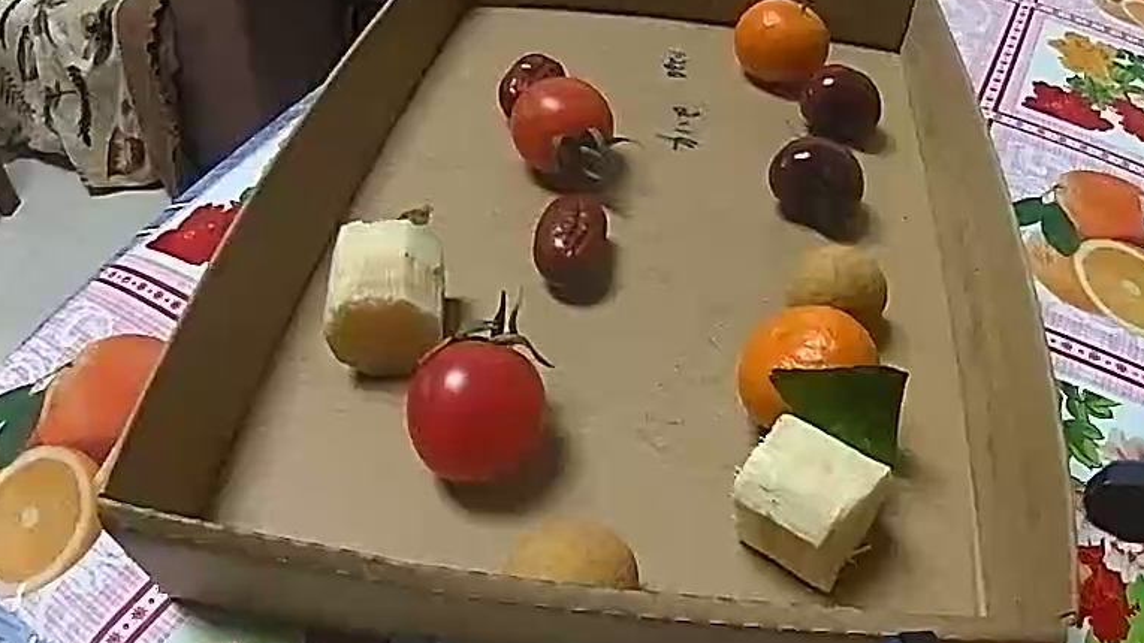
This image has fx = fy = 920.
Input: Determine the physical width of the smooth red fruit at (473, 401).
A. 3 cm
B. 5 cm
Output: A
